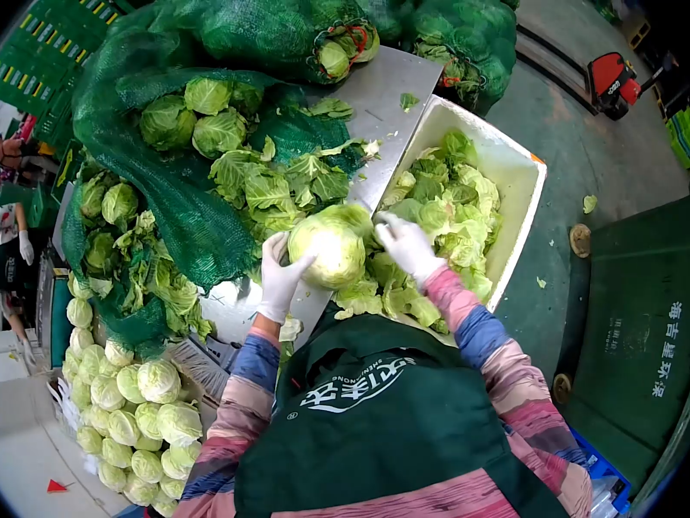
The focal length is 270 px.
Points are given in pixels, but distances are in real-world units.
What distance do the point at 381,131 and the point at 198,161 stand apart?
49.4 centimetres

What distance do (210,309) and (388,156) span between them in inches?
22.40

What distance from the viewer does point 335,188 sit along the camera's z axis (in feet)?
1.766

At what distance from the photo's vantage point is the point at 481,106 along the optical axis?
856 millimetres

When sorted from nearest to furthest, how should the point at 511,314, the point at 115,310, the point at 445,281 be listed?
the point at 445,281 → the point at 115,310 → the point at 511,314

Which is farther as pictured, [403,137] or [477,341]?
[403,137]

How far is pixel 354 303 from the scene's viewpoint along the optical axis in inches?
23.82

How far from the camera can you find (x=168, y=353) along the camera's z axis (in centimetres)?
56.3

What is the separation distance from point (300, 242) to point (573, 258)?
5.539 feet

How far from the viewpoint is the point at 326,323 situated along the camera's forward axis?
588mm

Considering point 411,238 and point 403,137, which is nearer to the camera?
point 411,238

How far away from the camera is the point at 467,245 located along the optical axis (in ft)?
2.220

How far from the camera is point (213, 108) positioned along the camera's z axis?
18.71 inches

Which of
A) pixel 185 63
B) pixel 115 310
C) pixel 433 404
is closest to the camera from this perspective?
pixel 433 404

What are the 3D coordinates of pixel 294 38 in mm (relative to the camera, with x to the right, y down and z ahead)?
(-96, -460, 400)

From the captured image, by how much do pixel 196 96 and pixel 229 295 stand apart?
1.557 feet

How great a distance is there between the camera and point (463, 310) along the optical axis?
363 millimetres

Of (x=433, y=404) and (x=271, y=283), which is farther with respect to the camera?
(x=271, y=283)

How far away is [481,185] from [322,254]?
662 mm

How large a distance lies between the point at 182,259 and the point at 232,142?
11.07 inches

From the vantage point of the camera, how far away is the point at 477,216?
715 millimetres

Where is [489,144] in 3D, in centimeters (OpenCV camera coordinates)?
(48.0, -37.5, 71.7)

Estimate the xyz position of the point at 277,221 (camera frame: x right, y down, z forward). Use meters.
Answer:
(-0.144, -0.079, 0.551)
